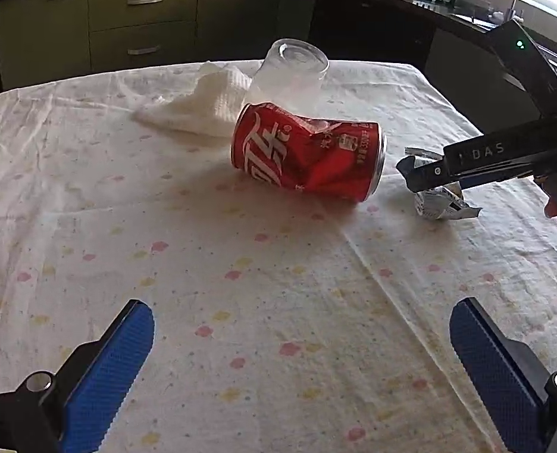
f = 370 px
For the log: distance between the point at 198,81 and the point at 129,153?
A: 61 millimetres
B: 33 millimetres
C: 112 millimetres
C
What's the depth of the point at 374,281 in this frame?
A: 72 millimetres
B: 237 millimetres
C: 39 millimetres
D: 130 millimetres
B
Between the point at 129,153 and the point at 297,394, what's closest to the camera?
A: the point at 129,153
B: the point at 297,394
B
Tell me if the point at 554,221 is farther away than the point at 42,262.
A: Yes
B: No
A
What's the z-distance of the point at 269,414 from the camera?
A: 167 millimetres
B: 76 millimetres
A
